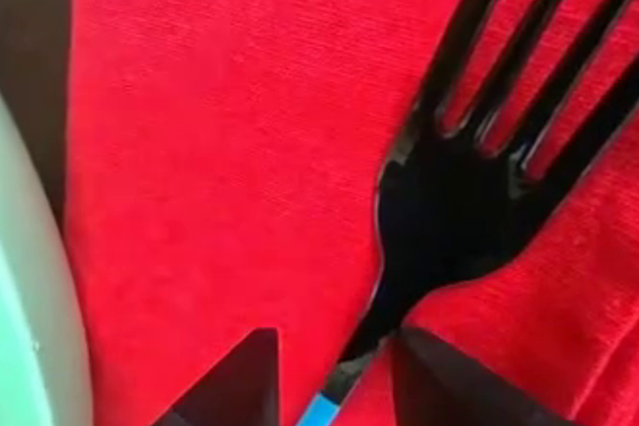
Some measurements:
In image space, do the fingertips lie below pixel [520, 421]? No.
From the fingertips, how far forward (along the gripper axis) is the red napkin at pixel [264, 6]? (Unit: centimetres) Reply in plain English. 0.6 centimetres ahead.
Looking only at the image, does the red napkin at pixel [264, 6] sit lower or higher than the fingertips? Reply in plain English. In the image, the red napkin at pixel [264, 6] appears higher than the fingertips.
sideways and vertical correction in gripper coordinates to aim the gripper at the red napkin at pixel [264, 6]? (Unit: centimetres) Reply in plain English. In the gripper frame, pointing the fingers straight at the red napkin at pixel [264, 6] calls for a shift of 1.2 centimetres to the left and 5.6 centimetres up.
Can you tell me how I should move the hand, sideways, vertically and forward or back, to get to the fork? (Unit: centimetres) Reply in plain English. 1.8 centimetres to the right, 2.9 centimetres up and 0.7 centimetres back to get there.
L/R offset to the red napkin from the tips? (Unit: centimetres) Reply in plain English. Something like 1.2 centimetres to the left.
